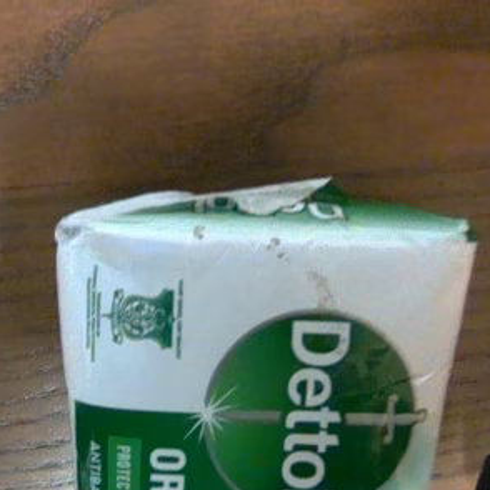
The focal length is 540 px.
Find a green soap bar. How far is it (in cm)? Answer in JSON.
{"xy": [270, 435], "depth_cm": 7.0}
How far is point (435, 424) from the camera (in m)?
0.07
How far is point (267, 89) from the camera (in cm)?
8.9
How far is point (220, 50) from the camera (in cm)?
8.8
